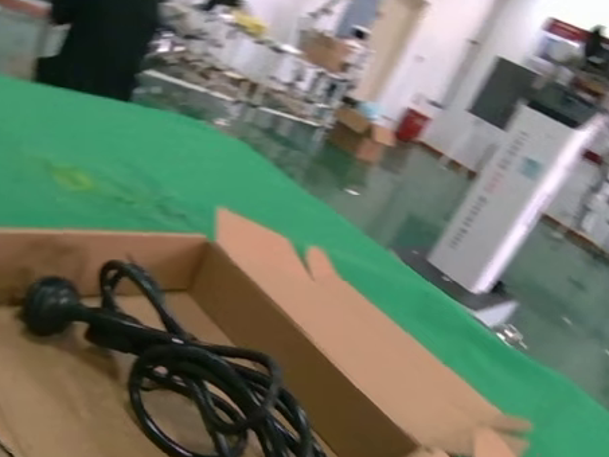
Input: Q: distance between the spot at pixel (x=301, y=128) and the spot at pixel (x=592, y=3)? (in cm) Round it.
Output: They're about 359 cm apart.
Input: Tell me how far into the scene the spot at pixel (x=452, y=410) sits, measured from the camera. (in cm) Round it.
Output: The depth is 45 cm.
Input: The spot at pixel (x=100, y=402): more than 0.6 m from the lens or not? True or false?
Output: false
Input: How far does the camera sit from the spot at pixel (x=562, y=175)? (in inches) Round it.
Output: 91 in.
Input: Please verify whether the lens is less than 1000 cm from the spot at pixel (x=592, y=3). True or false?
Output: true
